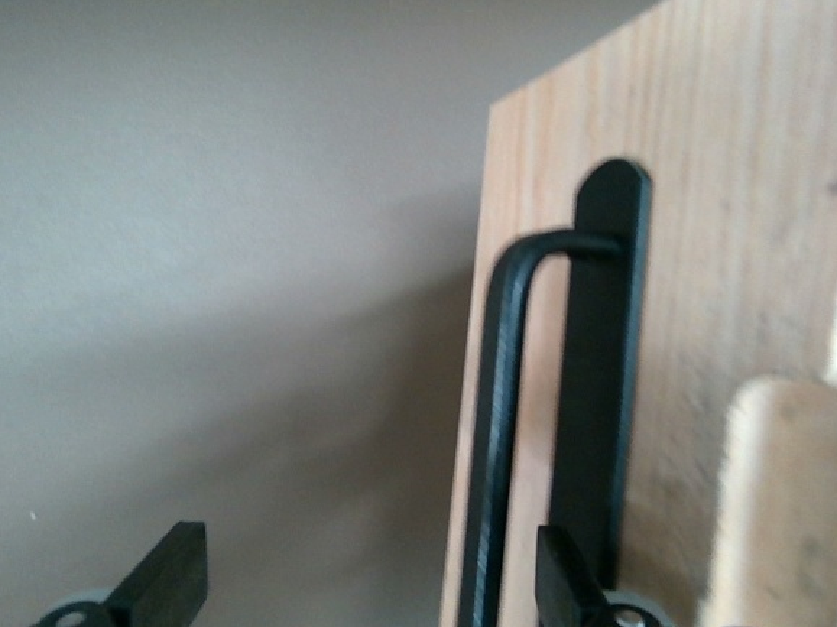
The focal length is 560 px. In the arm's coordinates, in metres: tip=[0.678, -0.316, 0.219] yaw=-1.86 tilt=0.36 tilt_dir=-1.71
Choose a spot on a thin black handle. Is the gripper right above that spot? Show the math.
Thin black handle: at (499, 448)
Going straight down, the gripper lands at: (273, 371)
Offset right in the image ~ 0.023 m
Offset up in the image ~ 0.026 m, after correcting for the viewing angle (in raw pixels, the point is below the landing spot)
Image right, in the arm's axes = (cos(yaw), sin(yaw)) = (cos(-1.86), sin(-1.86)) = (-0.285, -0.958)
Image up, in the arm's axes = (-sin(yaw), cos(yaw)) = (0.958, -0.285)
Move = offset right * image right + offset up * image up = 0.023 * (-0.285, -0.958) + 0.026 * (0.958, -0.285) = (0.018, -0.029) m
Goal = tip + move = (0.678, -0.316) + (0.018, -0.029) = (0.696, -0.345) m
Distance to move = sqrt(0.018**2 + (-0.029)**2) = 0.034 m
Lined up (within 0.02 m)? 0.034 >= 0.02, so no
